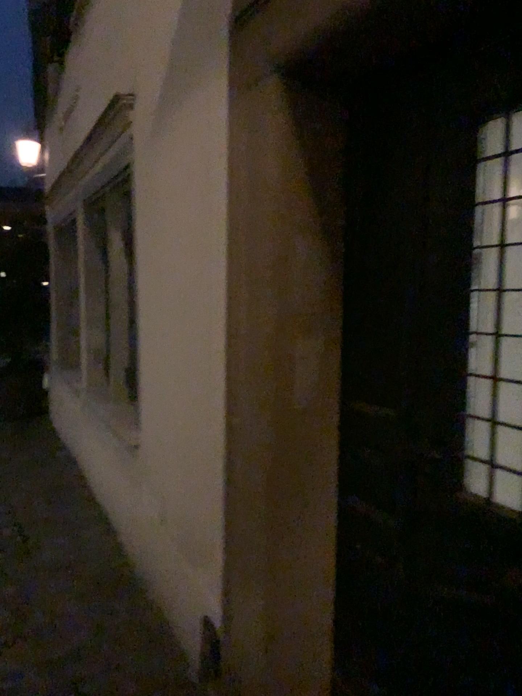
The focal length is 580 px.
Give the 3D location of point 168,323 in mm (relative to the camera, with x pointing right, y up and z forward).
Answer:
(-376, 69, 2393)

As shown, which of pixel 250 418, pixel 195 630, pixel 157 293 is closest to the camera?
pixel 250 418

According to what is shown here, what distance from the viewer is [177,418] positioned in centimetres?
221

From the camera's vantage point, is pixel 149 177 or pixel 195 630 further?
pixel 149 177

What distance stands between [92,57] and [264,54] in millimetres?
2694

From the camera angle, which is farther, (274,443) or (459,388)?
(274,443)

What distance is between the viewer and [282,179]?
5.19ft

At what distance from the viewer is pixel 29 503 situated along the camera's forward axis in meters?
3.97

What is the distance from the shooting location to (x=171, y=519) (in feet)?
7.34

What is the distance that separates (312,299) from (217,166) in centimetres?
58

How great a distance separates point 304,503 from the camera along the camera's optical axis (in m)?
1.72

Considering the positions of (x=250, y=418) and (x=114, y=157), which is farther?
(x=114, y=157)

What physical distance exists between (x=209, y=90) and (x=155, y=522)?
1860mm

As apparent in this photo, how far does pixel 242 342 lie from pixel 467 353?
67 cm

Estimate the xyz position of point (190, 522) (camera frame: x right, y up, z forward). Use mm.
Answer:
(-258, -672, 2154)

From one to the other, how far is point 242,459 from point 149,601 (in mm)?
1230

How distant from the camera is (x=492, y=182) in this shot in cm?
132

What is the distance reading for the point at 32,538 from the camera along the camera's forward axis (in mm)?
3387

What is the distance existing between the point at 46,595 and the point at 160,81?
2.35 meters

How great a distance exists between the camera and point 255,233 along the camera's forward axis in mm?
1659

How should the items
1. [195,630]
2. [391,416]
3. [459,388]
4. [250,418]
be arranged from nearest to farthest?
[459,388] < [391,416] < [250,418] < [195,630]

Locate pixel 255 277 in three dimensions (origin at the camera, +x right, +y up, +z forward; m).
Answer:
(-0.01, 0.18, 1.67)

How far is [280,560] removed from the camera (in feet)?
5.47
